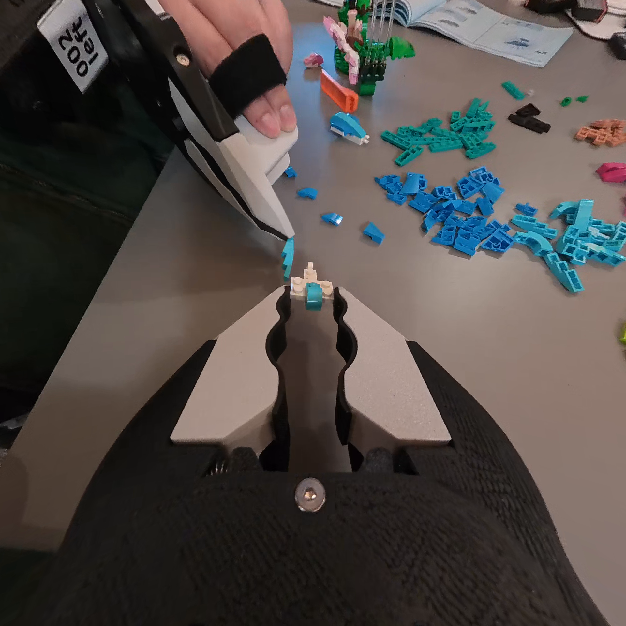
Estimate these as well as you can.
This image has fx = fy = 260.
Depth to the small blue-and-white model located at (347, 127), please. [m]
0.254
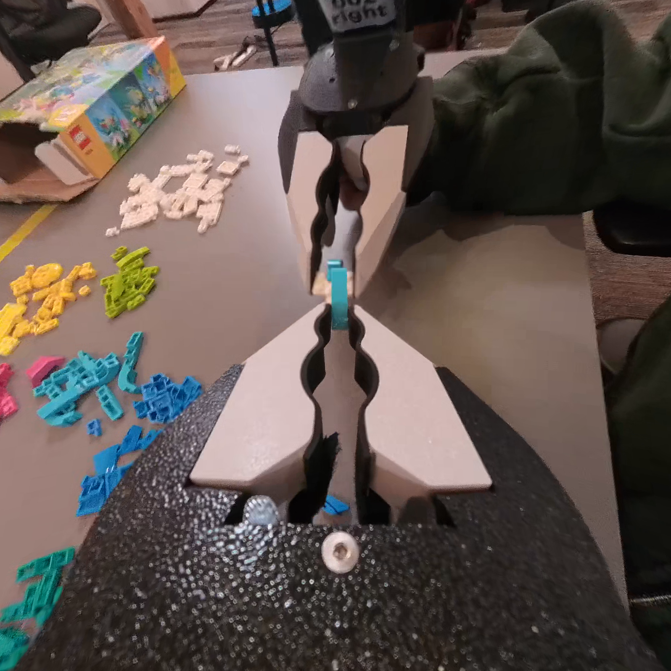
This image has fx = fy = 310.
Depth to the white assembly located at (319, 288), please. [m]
0.184
